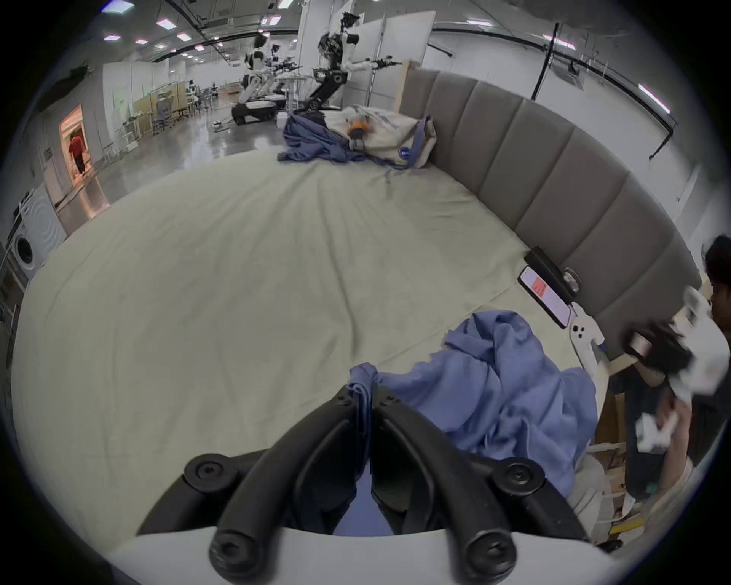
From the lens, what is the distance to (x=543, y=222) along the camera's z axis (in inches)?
15.93

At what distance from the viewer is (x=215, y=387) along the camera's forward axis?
19.0 centimetres

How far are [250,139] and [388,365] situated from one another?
2.911 m

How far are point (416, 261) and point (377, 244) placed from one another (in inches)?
2.83

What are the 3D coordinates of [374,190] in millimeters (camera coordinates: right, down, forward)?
(21, -243, 471)

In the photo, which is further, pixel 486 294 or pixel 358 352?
pixel 486 294

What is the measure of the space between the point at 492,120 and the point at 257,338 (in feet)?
2.368

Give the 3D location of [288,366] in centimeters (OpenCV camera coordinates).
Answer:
(-8.6, 8.1, 22.3)

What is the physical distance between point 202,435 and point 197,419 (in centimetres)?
1.9

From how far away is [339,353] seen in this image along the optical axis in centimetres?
24.3

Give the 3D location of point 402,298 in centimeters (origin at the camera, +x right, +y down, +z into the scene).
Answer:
(5.1, 0.6, 30.3)

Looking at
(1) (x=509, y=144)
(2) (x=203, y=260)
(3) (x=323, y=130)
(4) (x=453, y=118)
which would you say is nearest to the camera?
(2) (x=203, y=260)

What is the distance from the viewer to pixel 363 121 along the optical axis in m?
0.554

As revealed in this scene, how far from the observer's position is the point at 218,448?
0.153 meters

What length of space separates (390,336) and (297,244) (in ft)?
0.670

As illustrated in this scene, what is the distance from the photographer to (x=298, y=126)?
0.560 metres

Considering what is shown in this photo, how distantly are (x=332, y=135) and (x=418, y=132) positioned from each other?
0.905 ft

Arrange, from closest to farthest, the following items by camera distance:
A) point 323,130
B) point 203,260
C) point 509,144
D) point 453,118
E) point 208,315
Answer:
point 208,315 < point 203,260 < point 509,144 < point 453,118 < point 323,130

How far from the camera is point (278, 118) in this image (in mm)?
2191

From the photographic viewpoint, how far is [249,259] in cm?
29.9

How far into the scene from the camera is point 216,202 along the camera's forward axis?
0.375m

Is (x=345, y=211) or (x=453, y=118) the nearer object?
(x=345, y=211)

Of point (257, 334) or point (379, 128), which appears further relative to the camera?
point (379, 128)
